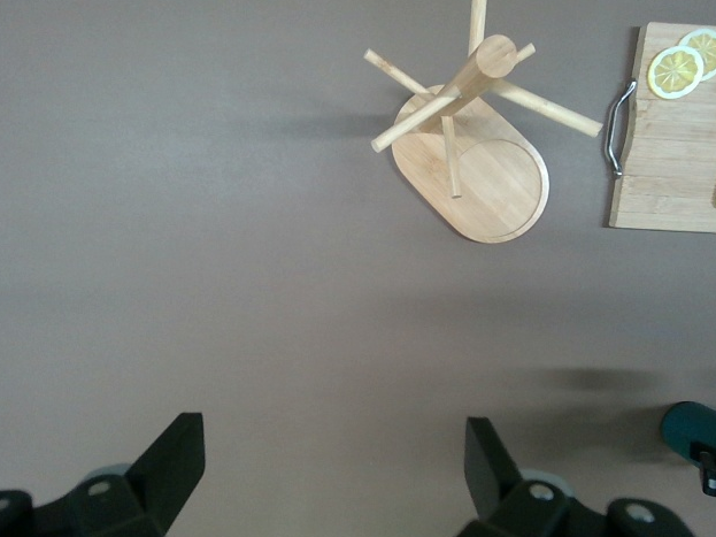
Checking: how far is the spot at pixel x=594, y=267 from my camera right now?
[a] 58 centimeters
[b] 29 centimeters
a
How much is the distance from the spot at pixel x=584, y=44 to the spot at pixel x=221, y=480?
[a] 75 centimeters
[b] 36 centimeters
a
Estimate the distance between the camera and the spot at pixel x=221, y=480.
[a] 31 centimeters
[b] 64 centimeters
b
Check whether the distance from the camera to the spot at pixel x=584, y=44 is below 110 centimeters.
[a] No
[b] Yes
b
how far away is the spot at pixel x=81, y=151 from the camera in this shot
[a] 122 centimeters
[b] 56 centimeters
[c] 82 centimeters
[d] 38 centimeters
b
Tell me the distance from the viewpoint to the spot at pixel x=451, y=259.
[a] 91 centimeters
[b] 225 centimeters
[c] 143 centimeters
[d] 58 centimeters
d
